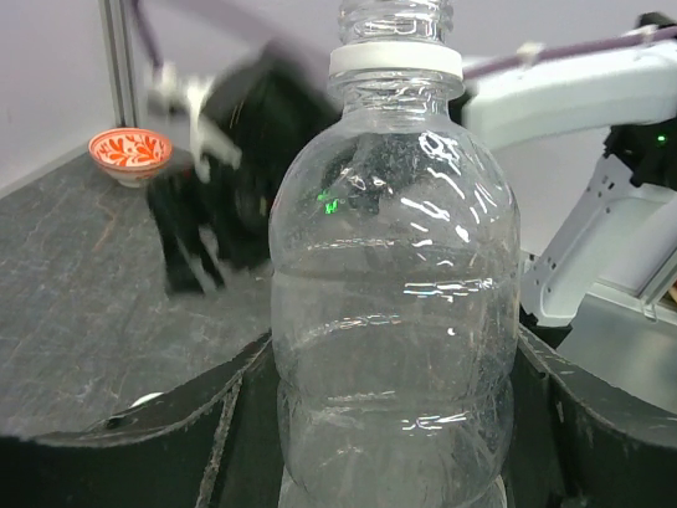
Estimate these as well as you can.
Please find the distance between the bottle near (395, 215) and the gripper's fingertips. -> 6.4cm.
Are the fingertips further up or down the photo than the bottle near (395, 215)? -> Down.
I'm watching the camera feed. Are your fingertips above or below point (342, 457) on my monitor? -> Above.
